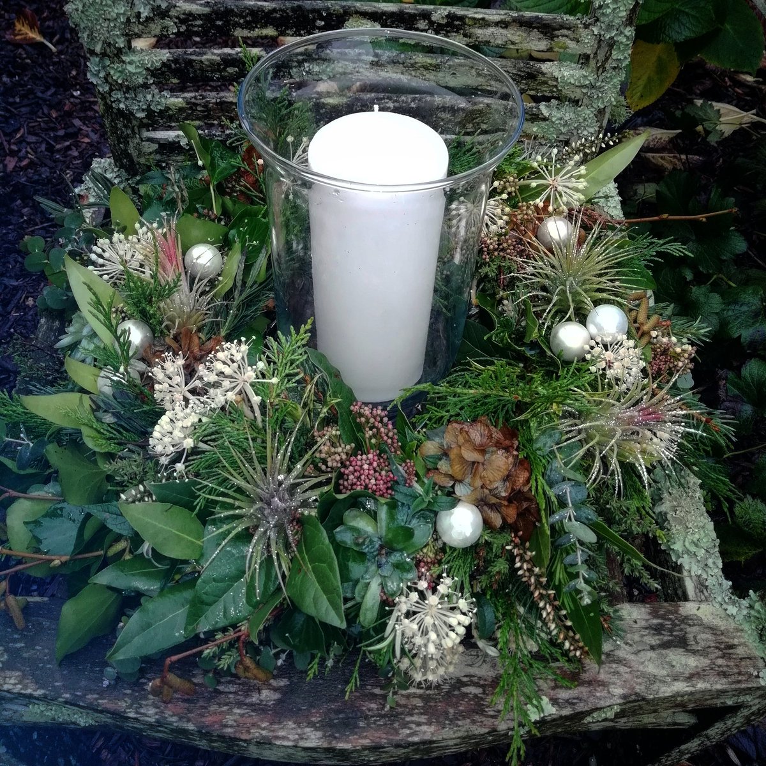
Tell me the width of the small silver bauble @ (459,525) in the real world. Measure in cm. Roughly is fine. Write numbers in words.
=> three centimetres
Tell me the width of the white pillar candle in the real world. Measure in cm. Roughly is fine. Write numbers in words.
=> eight centimetres
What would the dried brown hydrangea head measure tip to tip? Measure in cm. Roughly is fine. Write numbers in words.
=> eight centimetres
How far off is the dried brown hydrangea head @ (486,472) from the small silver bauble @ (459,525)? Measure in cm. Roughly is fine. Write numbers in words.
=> four centimetres
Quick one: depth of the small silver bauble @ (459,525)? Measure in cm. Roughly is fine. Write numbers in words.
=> sixty-six centimetres
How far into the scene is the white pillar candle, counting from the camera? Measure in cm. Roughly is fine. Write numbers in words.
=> sixty-five centimetres
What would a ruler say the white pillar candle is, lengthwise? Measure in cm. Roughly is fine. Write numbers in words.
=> eighteen centimetres
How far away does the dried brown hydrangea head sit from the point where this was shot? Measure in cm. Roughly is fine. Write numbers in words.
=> sixty-six centimetres
